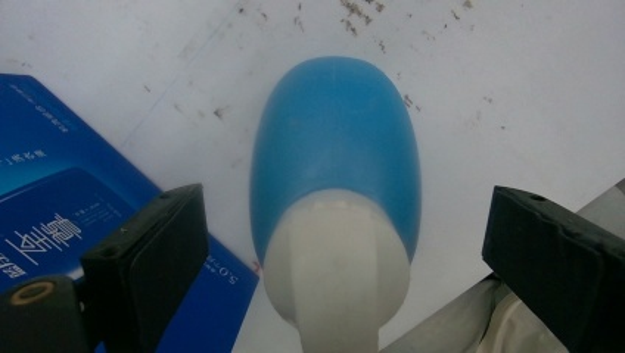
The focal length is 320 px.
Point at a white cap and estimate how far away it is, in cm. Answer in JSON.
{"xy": [336, 264], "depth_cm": 6.4}
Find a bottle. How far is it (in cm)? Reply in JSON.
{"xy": [335, 191], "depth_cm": 7.7}
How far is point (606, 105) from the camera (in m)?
0.233
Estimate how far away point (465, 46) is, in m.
0.227
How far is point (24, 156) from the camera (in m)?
0.190
